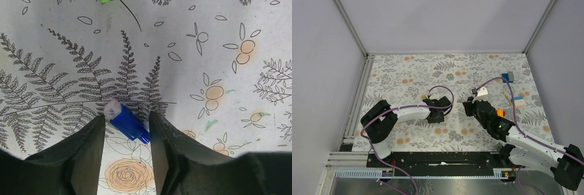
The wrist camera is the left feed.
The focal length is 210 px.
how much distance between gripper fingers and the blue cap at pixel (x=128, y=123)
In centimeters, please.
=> Roughly 0.6 cm
